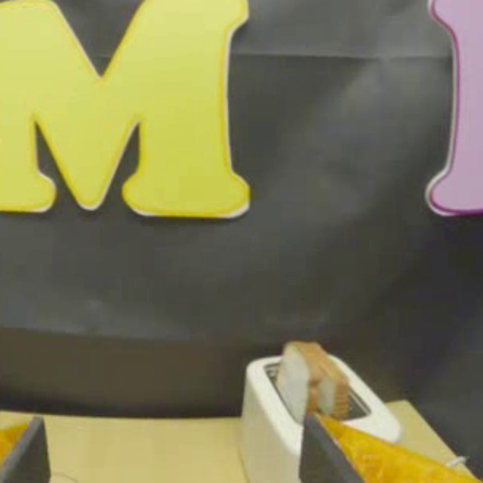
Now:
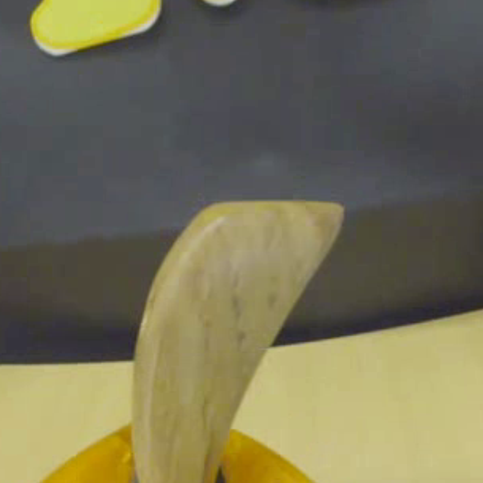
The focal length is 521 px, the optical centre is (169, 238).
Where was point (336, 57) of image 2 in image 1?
[145, 249]
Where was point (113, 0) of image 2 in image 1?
[27, 189]
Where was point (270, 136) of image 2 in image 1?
[97, 287]
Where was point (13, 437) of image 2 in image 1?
out of view
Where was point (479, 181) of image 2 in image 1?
[225, 335]
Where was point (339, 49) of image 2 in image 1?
[148, 245]
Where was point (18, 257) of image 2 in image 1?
out of view
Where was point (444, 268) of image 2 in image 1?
[200, 386]
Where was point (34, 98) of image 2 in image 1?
out of view
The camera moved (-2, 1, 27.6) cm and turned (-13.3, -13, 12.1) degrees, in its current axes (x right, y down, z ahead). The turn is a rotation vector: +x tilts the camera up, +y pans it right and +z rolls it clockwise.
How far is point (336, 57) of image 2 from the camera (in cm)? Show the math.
In image 1: (145, 249)
Lens distortion: too large to triangulate
Depth by eye ≈ 35.1 cm
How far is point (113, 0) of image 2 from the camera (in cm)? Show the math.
In image 1: (27, 189)
Lens distortion: too large to triangulate
Depth by eye ≈ 37.3 cm
